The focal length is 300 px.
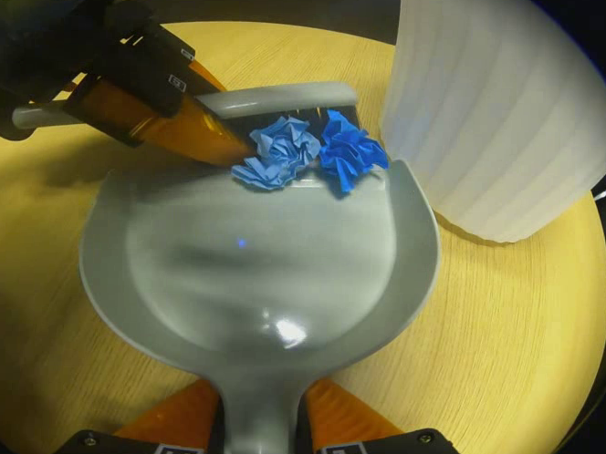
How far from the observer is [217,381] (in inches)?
4.18

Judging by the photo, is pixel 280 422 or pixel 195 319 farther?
pixel 195 319

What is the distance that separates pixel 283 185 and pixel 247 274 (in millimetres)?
68

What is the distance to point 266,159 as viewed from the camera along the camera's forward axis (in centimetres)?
18.6

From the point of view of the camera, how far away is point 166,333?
132 millimetres

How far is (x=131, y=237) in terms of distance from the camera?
0.523 ft

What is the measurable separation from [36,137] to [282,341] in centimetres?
36.7

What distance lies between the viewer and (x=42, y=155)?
223mm

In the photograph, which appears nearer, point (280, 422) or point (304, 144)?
point (280, 422)

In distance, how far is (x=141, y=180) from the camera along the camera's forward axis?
0.177 m

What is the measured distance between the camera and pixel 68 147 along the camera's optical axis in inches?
9.06

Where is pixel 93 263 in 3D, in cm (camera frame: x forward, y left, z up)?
(12.4, 10.5, -1.7)

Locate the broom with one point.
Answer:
[287,98]

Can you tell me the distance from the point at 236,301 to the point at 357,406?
88 millimetres

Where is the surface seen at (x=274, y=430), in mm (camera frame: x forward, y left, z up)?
(87, 8, -84)

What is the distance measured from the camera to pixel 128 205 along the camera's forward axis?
0.543 ft

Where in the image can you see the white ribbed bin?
(487, 114)

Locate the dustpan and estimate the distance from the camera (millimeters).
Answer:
(250, 269), 164 millimeters

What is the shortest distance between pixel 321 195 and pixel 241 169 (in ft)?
0.177
